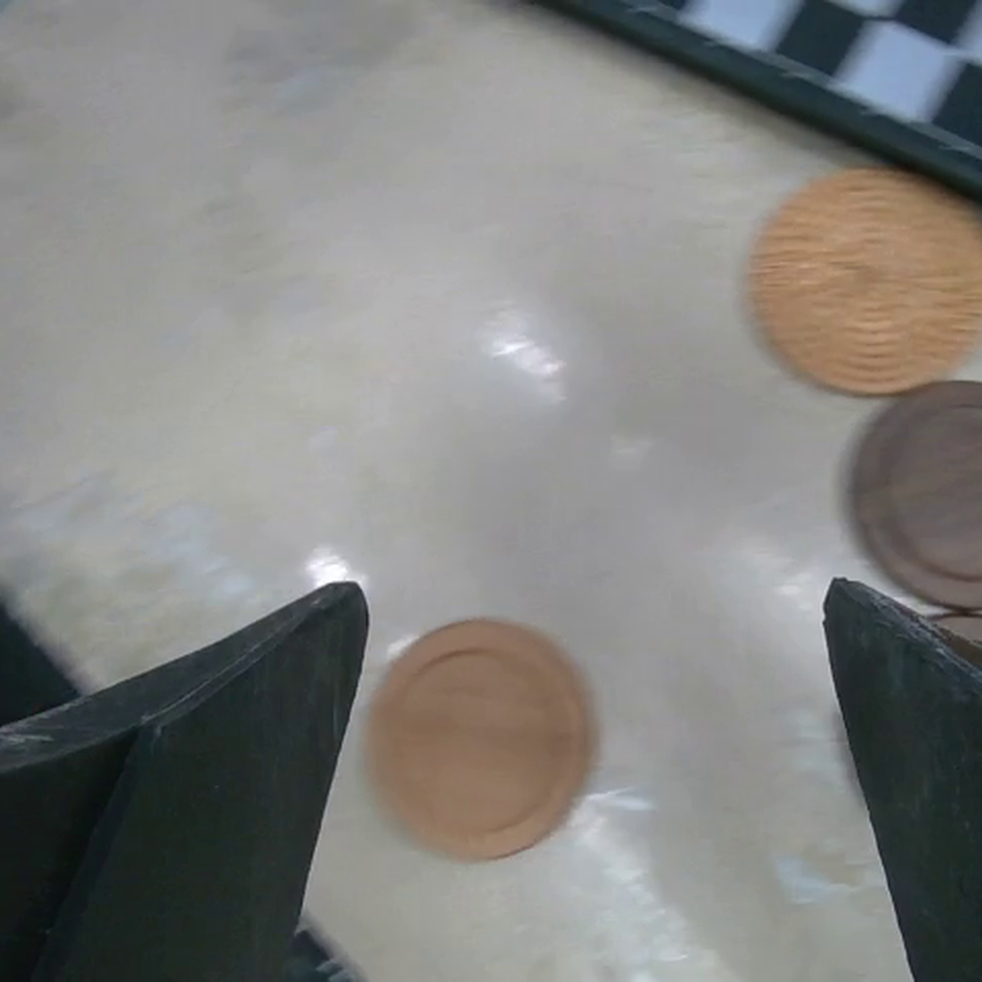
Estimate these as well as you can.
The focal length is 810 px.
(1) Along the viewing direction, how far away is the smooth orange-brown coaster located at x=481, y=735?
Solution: 311 mm
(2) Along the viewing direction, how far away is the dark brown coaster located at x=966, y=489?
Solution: 308 mm
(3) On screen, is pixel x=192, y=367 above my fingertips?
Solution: yes
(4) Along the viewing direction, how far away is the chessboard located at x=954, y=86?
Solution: 320 mm
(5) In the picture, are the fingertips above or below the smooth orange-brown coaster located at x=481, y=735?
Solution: above
